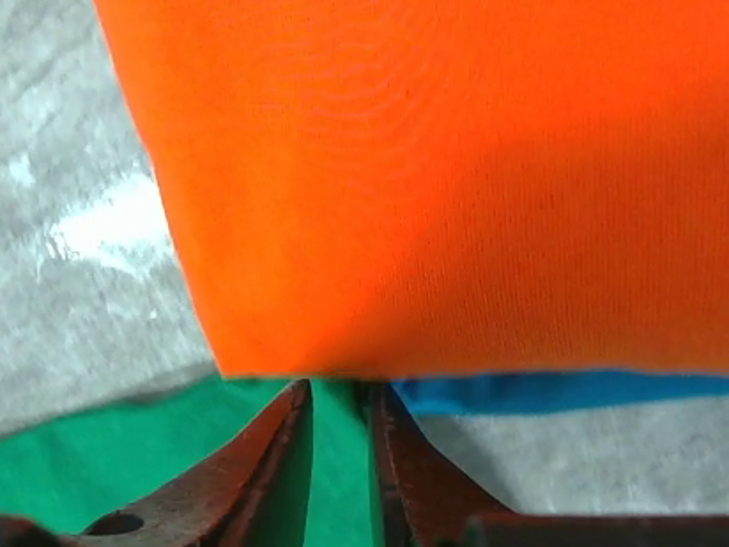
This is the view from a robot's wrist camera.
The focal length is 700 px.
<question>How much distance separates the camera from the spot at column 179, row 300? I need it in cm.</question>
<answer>Approximately 17.8 cm.</answer>
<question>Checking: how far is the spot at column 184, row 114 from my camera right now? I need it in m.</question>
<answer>It's 0.106 m away.</answer>
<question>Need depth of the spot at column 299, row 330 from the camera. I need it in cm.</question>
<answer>Close to 11.8 cm.</answer>
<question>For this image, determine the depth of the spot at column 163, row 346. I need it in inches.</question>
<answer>The camera is 7.2 in from the spot at column 163, row 346.</answer>
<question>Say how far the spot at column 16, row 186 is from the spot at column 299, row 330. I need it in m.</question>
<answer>About 0.104 m.</answer>
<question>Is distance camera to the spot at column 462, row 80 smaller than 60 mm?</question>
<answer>No.</answer>
